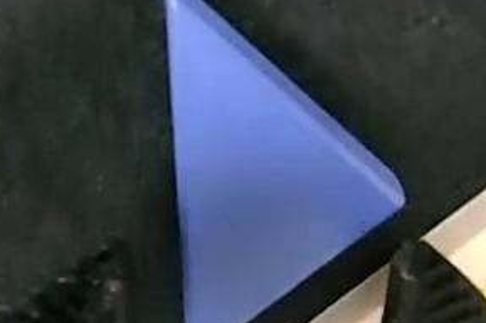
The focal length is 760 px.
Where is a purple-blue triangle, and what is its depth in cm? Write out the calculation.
Location: (254, 172)
Edge pixels: (173, 168), (374, 156)
Span in the image = sqrt((374 - 173)**2 + (168 - 156)**2) = 201 px
Physical span ~ 3.1 cm
Depth = focal length * physical span / span in the image = 760 * 3.1 / 201 = 11.7 cm
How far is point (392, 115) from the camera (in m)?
0.117
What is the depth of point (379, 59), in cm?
11.2
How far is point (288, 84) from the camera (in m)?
0.110
